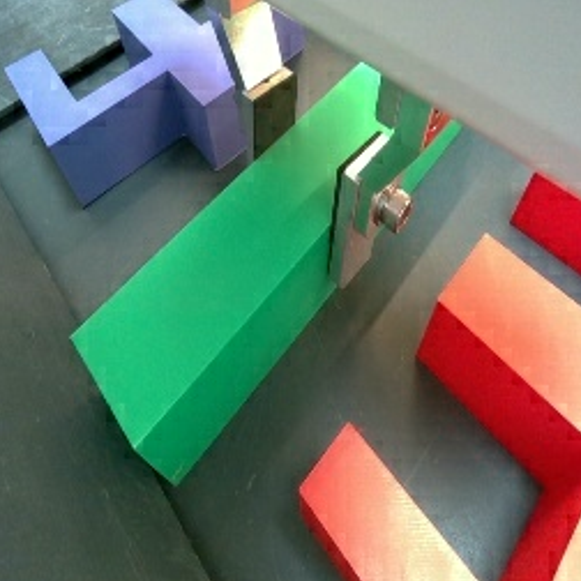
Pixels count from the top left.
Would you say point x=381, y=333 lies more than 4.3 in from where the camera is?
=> yes
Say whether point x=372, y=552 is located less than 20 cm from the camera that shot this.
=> yes
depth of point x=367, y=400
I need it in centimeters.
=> 13.5 cm
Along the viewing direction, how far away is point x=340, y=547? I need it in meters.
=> 0.088 m
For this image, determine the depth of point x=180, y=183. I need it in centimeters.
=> 18.9 cm
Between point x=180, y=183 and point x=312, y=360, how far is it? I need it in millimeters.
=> 102 mm
